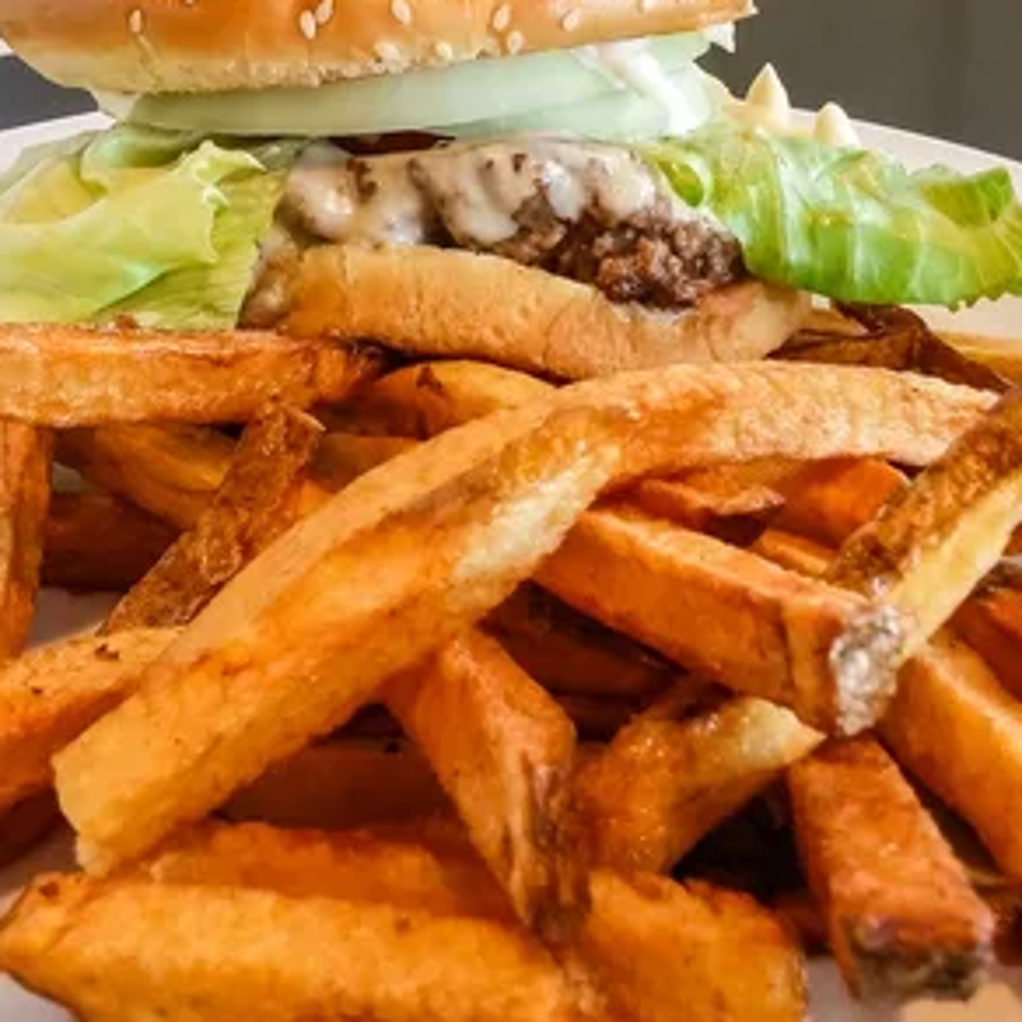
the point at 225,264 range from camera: 41 centimeters.
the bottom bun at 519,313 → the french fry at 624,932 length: 13 centimeters.
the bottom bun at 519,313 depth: 40 centimeters.
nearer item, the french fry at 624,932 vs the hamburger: The french fry.
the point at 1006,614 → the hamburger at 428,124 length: 13 centimeters.
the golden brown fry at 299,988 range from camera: 29 centimeters.
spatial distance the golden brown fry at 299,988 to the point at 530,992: 2 centimeters.
